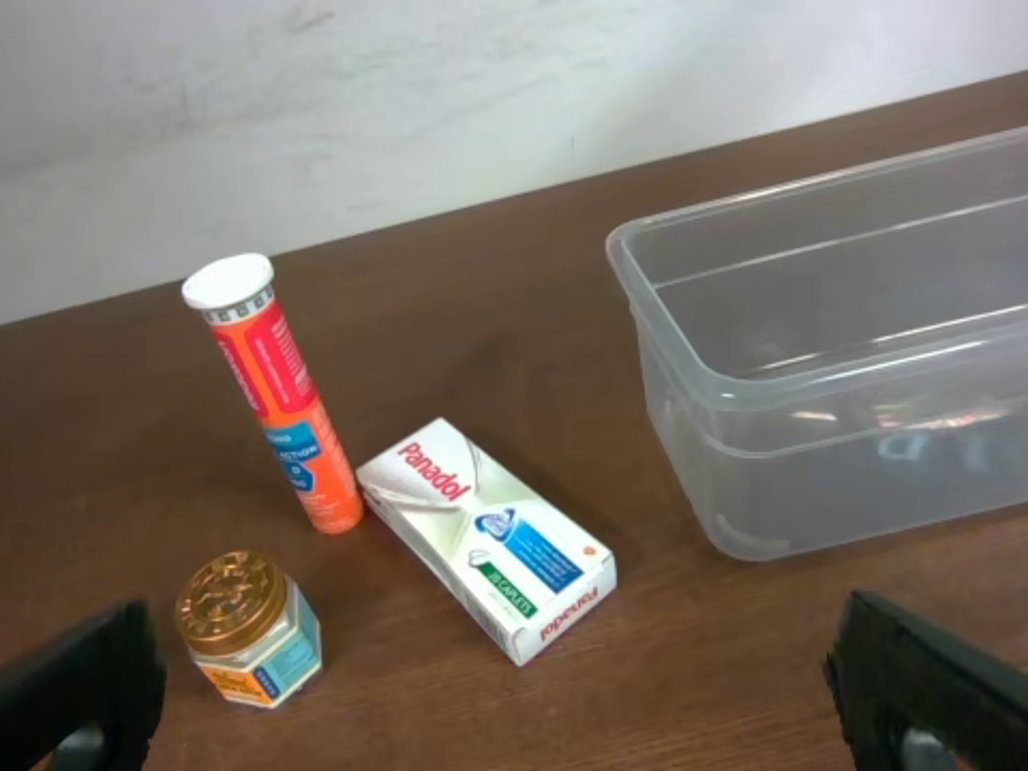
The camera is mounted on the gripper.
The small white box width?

~5.1cm.

